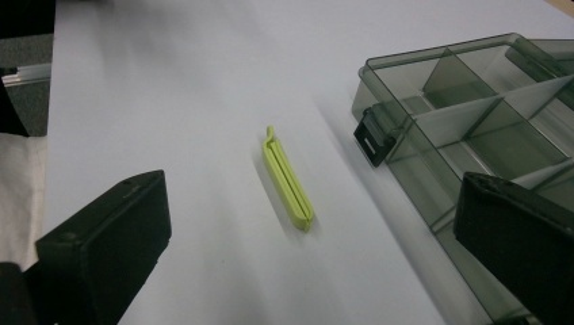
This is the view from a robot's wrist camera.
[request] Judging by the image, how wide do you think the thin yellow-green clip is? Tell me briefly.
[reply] 12 mm
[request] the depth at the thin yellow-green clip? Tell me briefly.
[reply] Roughly 153 mm from the viewpoint.
